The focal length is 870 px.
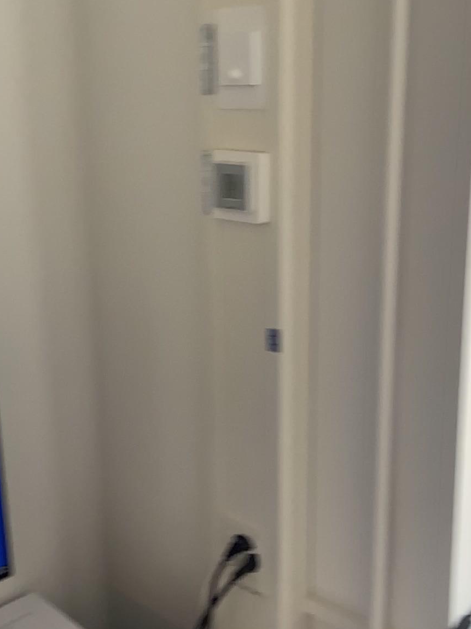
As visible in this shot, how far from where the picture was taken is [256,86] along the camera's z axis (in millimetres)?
1023

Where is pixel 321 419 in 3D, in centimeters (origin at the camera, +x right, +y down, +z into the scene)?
(11, 14, 113)

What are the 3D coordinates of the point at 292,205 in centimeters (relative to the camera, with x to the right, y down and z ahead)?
(7, -13, 104)

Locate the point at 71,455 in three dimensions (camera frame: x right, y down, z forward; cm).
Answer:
(-27, 23, 144)

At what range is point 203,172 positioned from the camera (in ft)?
3.91

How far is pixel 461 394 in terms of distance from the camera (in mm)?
1003

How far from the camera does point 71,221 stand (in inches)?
53.7

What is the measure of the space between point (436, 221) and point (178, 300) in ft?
1.49

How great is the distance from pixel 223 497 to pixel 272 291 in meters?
0.32

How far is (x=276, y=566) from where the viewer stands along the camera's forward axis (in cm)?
116

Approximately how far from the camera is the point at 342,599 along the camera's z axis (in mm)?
1186

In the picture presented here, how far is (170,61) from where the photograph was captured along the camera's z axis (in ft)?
3.94

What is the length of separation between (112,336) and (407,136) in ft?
2.08

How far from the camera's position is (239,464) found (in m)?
1.18

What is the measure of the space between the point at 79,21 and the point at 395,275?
2.10 feet

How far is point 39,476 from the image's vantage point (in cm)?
140
